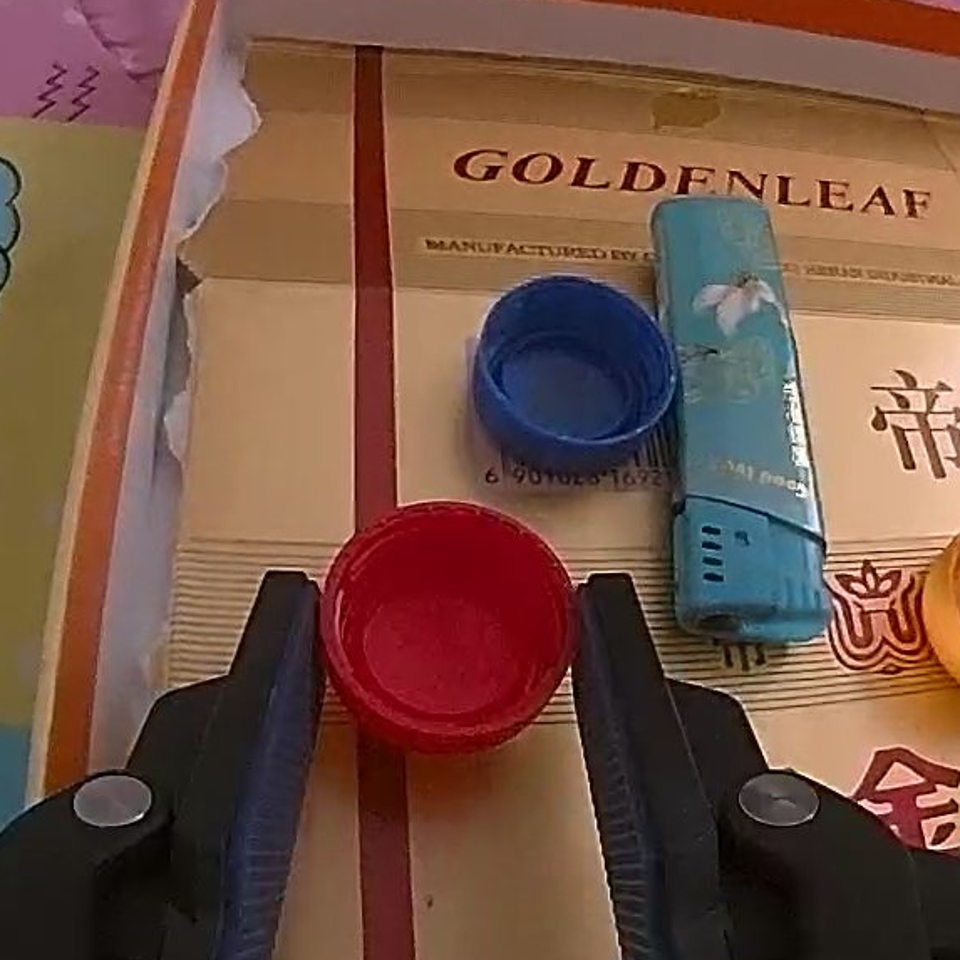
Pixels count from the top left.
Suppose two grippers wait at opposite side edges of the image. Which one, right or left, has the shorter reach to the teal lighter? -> right
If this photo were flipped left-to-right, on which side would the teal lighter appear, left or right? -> left
